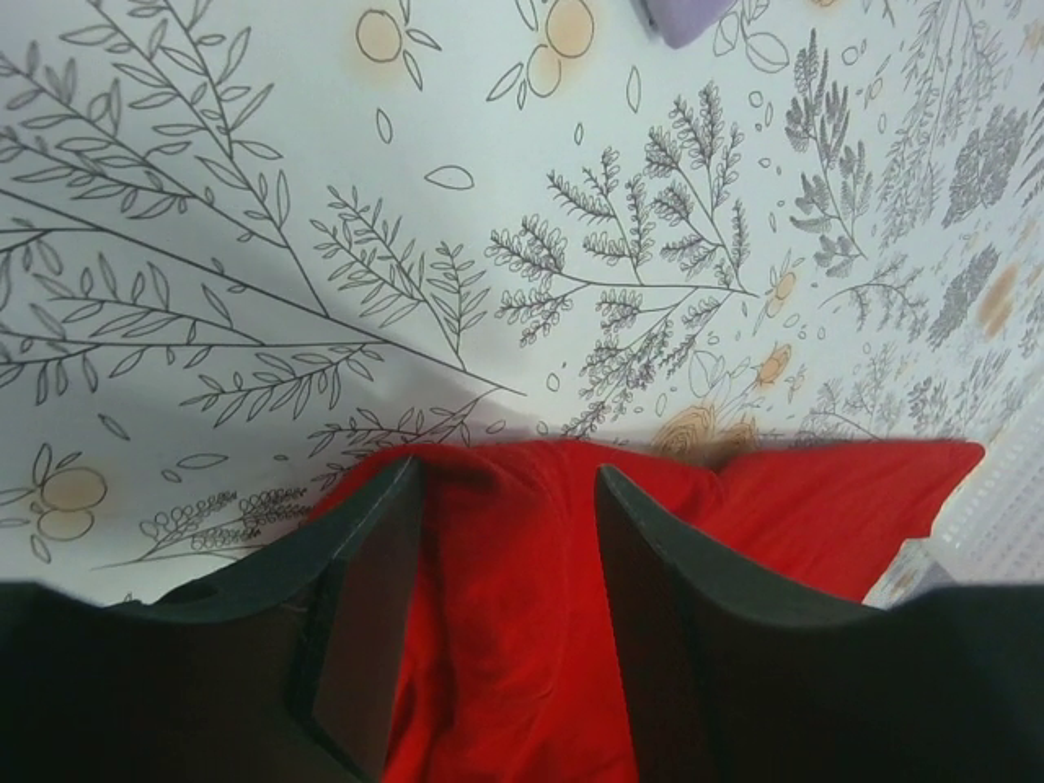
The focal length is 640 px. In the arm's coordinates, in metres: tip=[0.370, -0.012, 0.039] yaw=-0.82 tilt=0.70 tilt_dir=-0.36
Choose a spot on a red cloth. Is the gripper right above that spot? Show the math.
Red cloth: at (509, 697)
Spot straight below the gripper: (465, 441)
Error right in the picture: about -0.001 m
Error up in the picture: about -0.084 m
Picture right, in the arm's axes = (cos(yaw), sin(yaw)) = (cos(-0.82), sin(-0.82)) = (0.682, -0.731)
Picture up, in the arm's axes = (-sin(yaw), cos(yaw)) = (0.731, 0.682)
Move = error right * picture right + error up * picture up = -0.001 * (0.682, -0.731) + (-0.084) * (0.731, 0.682) = (-0.062, -0.057) m
Target = tip + move = (0.370, -0.012) + (-0.062, -0.057) = (0.308, -0.069) m
Distance to move = sqrt((-0.062)^2 + (-0.057)^2) = 0.084 m
Lined up (within 0.02 m)? 0.084 >= 0.02, so no
